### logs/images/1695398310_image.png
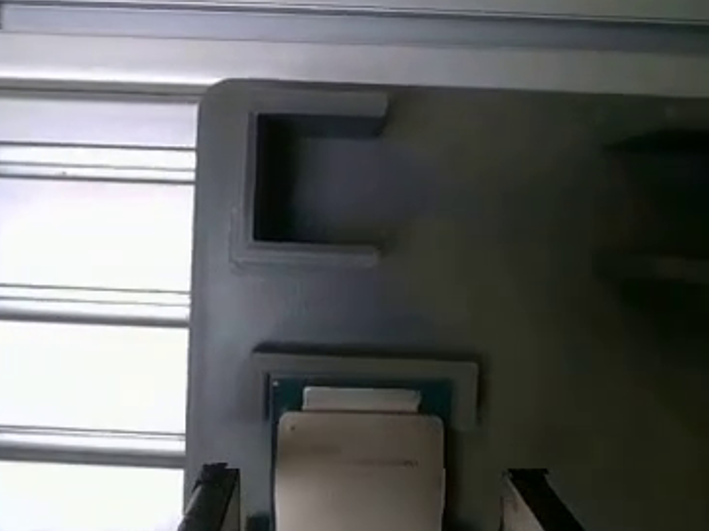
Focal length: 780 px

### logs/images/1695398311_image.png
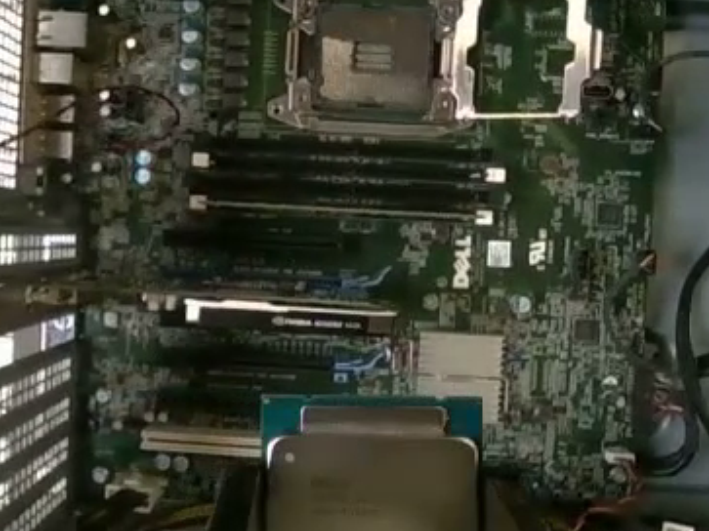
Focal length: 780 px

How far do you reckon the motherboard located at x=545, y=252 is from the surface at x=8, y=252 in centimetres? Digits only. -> 25.3
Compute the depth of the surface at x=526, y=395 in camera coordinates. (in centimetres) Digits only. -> 39.7
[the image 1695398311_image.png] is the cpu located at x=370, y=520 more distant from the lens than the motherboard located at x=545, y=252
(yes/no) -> No
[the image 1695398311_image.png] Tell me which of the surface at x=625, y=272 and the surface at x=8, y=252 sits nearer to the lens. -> surface at x=8, y=252
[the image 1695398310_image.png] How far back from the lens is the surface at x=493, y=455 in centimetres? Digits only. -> 20.9
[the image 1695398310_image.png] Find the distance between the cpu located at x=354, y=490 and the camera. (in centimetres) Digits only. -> 19.3
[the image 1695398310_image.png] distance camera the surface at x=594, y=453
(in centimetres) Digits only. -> 21.1
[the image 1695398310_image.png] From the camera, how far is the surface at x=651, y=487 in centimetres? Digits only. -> 21.2
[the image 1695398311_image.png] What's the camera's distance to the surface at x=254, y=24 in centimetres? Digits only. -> 38.6
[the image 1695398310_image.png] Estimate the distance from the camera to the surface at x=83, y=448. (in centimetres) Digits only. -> 21.4
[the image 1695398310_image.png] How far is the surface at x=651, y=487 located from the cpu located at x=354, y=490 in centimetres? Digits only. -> 8.2
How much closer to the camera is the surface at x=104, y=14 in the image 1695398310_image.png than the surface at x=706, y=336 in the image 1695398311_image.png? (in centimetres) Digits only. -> 20.5
